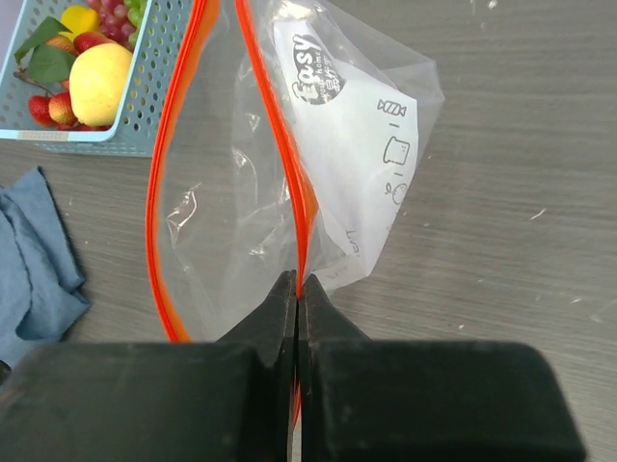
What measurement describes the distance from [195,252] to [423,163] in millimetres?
250

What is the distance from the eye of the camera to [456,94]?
13.86 inches

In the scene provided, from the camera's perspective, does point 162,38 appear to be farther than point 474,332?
Yes

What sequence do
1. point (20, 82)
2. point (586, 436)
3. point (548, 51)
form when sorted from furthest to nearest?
1. point (20, 82)
2. point (548, 51)
3. point (586, 436)

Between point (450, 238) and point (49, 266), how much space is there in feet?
1.471

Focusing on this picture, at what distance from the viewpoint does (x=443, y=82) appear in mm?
358

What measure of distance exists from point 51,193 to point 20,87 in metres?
0.135

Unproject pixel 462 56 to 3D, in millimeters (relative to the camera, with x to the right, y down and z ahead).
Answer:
(152, -171, 358)

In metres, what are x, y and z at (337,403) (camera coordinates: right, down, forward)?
(0.003, 0.014, 0.032)

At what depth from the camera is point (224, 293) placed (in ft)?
1.272

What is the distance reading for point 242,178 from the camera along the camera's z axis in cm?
40.5

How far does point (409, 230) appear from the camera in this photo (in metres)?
0.341

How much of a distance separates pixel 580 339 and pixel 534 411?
32.2cm

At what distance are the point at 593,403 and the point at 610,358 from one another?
0.035 m

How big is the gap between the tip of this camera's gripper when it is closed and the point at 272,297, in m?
0.036

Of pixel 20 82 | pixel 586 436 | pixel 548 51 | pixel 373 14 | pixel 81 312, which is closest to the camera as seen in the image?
pixel 586 436

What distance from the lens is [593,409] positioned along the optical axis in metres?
0.272

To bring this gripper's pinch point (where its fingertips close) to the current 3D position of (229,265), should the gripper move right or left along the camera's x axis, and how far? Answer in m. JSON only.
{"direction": "left", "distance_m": 0.074}

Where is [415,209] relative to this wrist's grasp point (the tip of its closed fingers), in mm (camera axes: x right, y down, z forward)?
(103, -41, 193)

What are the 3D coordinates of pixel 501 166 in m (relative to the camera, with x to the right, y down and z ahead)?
(0.172, -0.059, 0.326)

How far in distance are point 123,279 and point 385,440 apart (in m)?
0.458

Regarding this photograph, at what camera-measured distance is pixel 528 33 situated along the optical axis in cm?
34.2

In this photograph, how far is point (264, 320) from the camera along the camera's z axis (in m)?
0.095

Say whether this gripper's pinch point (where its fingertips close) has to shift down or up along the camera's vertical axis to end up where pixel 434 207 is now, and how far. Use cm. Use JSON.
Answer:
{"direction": "up", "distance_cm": 4.3}

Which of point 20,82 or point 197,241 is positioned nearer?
point 197,241

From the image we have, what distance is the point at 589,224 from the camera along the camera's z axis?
11.64 inches
